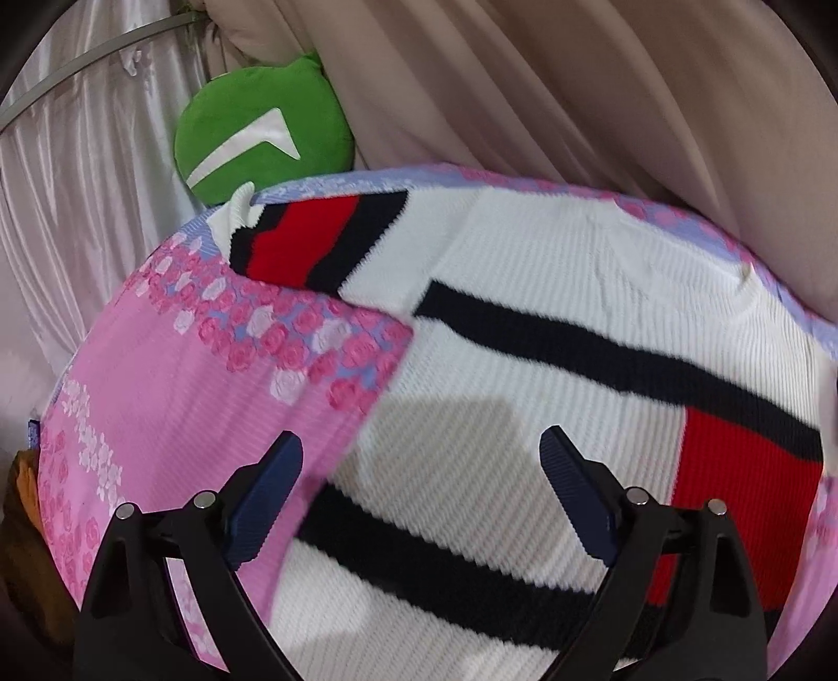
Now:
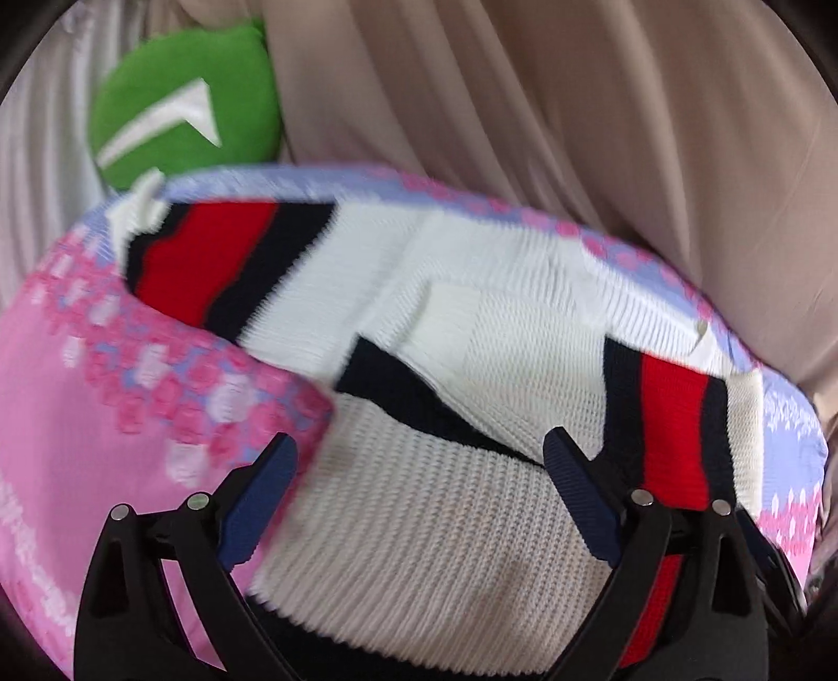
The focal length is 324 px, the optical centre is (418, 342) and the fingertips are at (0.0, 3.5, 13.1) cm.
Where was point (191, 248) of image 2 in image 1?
[290, 234]
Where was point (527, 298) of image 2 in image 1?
[569, 247]
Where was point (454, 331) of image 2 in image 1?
[508, 273]
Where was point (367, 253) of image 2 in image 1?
[435, 223]
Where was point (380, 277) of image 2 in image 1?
[446, 239]
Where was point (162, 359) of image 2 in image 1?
[269, 315]
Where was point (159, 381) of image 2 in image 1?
[266, 330]
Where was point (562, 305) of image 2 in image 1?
[601, 250]
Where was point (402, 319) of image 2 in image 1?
[465, 266]
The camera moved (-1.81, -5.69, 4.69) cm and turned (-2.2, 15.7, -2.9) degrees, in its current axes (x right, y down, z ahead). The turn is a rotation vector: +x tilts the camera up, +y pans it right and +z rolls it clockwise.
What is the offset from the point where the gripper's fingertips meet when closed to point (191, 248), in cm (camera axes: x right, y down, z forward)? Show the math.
In image 1: (290, 234)
Lens distortion: too large to triangulate
Depth by eye ≈ 21.7 cm
Right of the camera ≈ -19.3 cm
Down from the camera ≈ -7.9 cm
From the fingertips = (right, down, depth) − fingertips = (-19.3, -7.9, 21.7) − (0.0, 3.5, 13.1) = (-19.3, -11.4, 8.6) cm
Between the fingers? no
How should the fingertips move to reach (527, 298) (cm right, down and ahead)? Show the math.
In image 1: (569, 247)
Lens distortion: too large to triangulate
Depth by eye ≈ 23.6 cm
Right of the camera ≈ 8.3 cm
Down from the camera ≈ -3.3 cm
From the fingertips = (right, down, depth) − fingertips = (8.3, -3.3, 23.6) − (0.0, 3.5, 13.1) = (8.3, -6.8, 10.5) cm
Between the fingers? no
